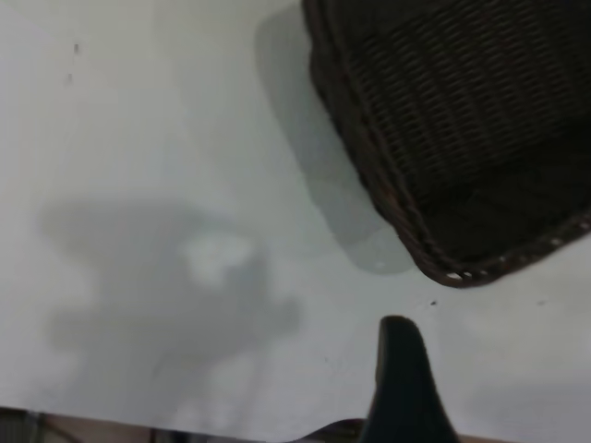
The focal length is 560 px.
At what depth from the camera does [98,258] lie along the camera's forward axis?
0.355 meters

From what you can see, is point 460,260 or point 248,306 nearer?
point 460,260

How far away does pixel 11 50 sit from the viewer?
34.8cm

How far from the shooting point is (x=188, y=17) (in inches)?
14.77

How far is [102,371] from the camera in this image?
13.92 inches

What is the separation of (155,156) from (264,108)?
8.0 centimetres

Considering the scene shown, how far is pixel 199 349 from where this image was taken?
368mm

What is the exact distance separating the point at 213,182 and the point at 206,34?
98mm

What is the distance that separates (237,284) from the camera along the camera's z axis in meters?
0.376

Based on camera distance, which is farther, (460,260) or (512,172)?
(512,172)

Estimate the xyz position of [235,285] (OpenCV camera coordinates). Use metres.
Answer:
(-0.044, 0.038, 0.375)

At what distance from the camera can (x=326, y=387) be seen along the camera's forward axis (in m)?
0.389

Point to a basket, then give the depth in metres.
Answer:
(463, 137), 0.406 metres

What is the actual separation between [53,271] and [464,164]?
0.283 metres

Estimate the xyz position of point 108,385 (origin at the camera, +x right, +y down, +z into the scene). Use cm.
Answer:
(-12.0, 9.8, 35.4)

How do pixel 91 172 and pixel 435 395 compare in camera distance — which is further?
pixel 91 172

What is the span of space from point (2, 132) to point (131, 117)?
0.075 m

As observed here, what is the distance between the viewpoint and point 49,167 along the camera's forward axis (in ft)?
1.150
